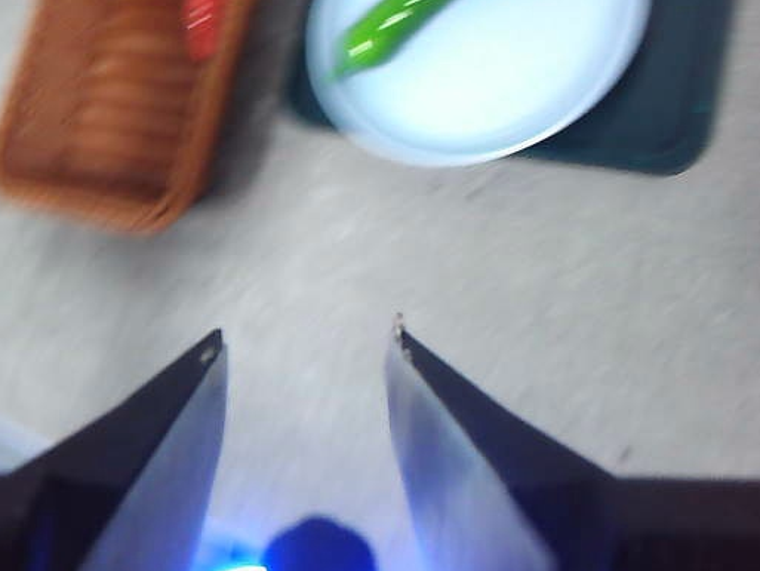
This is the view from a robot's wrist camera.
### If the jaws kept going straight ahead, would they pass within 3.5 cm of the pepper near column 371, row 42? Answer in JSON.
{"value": false}

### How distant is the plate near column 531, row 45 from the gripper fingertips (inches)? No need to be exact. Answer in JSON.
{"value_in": 13}

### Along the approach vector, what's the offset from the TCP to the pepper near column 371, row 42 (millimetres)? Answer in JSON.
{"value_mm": 325}

